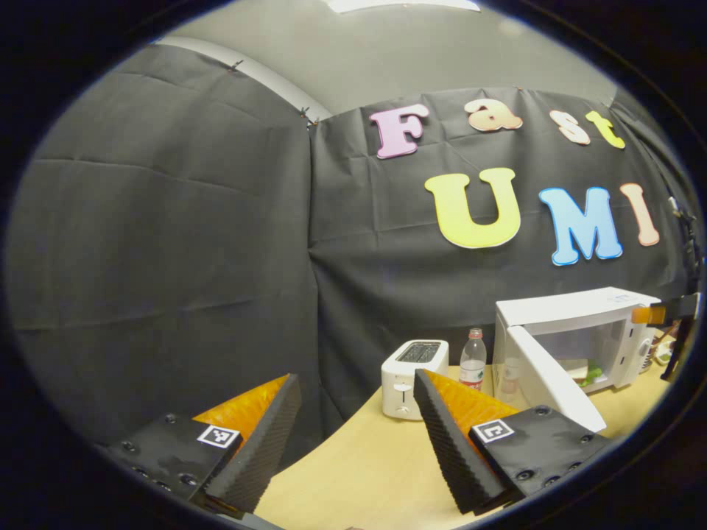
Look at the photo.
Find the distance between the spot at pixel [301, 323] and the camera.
83.1 cm
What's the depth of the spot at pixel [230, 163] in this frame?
65.1 cm
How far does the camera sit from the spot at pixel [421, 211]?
82.3 cm
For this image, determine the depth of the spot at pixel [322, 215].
97.2 cm
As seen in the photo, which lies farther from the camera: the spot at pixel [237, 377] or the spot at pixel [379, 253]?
the spot at pixel [379, 253]
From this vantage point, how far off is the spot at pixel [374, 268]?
86.9 cm
